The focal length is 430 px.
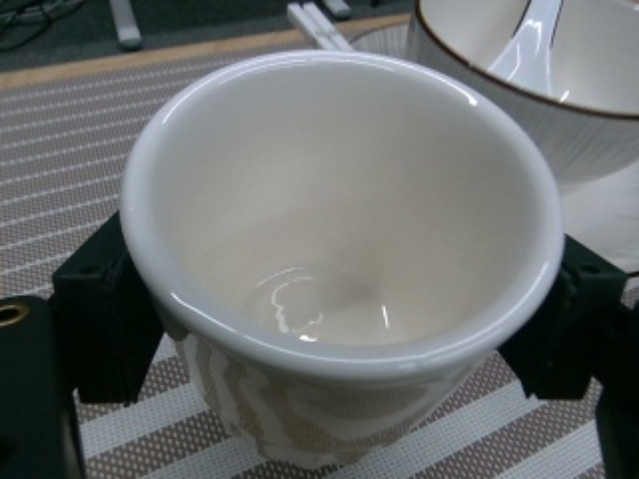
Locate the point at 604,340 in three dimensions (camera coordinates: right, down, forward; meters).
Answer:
(0.049, 0.017, 0.077)

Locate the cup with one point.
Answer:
(340, 248)

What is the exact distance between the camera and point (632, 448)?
0.07 m

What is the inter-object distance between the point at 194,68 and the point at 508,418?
0.25 metres

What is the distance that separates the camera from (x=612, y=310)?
0.08 metres

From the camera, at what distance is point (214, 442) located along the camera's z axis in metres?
0.14

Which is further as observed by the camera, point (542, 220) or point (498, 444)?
point (498, 444)

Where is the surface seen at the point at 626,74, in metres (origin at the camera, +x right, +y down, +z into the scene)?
(0.134, -0.072, 0.197)

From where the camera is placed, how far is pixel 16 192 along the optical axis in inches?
7.43

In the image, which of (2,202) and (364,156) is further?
(2,202)

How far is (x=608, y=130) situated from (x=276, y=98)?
11.7 cm

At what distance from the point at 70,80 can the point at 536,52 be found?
0.25m

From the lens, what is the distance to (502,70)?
211mm

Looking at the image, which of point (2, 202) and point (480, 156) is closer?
point (480, 156)

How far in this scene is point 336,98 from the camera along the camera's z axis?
106 mm

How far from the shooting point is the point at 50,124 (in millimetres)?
218

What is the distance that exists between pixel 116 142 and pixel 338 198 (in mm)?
147

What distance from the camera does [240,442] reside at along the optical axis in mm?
141
